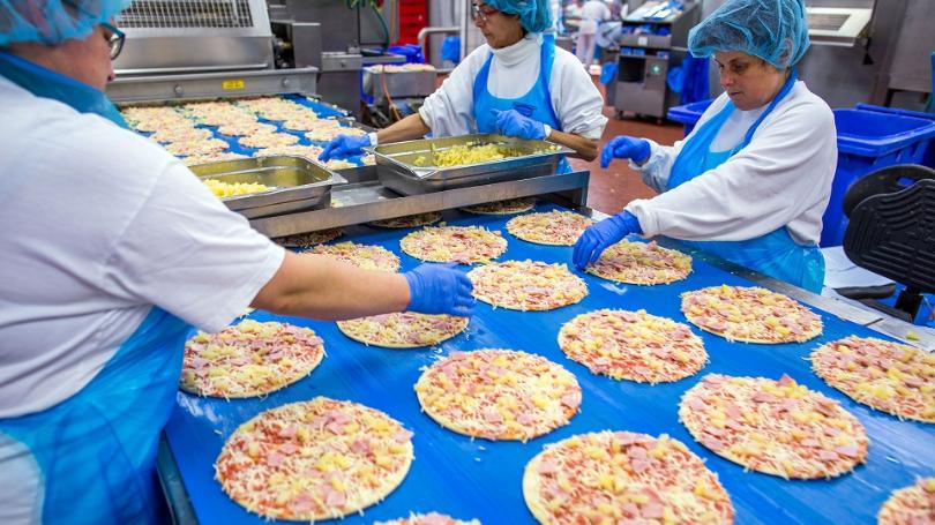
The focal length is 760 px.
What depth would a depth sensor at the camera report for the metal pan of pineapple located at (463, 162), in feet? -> 6.5 feet from the camera.
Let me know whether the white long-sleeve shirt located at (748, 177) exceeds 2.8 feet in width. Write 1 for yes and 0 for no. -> 0
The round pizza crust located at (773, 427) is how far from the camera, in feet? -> 3.8 feet from the camera.
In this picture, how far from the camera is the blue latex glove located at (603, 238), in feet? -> That's 5.3 feet.
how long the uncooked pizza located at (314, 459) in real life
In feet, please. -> Around 0.9 feet long.
